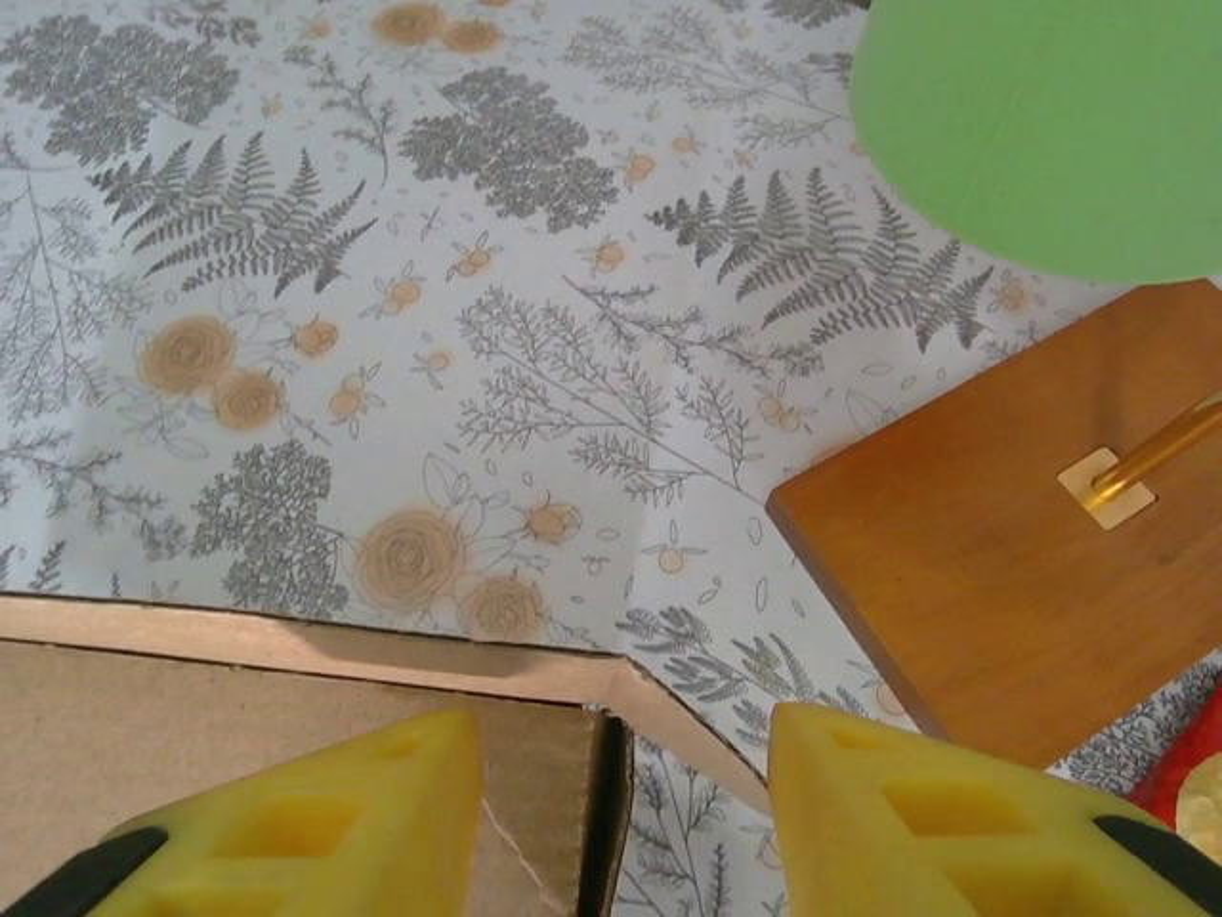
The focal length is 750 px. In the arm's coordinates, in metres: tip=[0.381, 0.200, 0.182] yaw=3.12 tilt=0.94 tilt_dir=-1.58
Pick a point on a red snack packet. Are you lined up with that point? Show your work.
Red snack packet: pixel (1156, 793)
Going straight down, the gripper lands at: (633, 818)
Offset right in the image ≈ 0.157 m
Offset up in the image ≈ 0.002 m
Image right, in the arm's axes = (cos(yaw), sin(yaw)) = (cos(3.12), sin(3.12)) = (-1.000, 0.022)
Image up, in the arm's axes = (-sin(yaw), cos(yaw)) = (-0.022, -1.000)
Move = offset right * image right + offset up * image up = 0.157 * (-1.000, 0.022) + 0.002 * (-0.022, -1.000) = (-0.157, 0.001) m
Goal = tip + move = (0.381, 0.200) + (-0.157, 0.001) = (0.224, 0.201) m
Distance to move = sqrt((-0.157)^2 + 0.001^2) = 0.157 m
Lined up (within 0.02 m)? 0.157 >= 0.02, so no
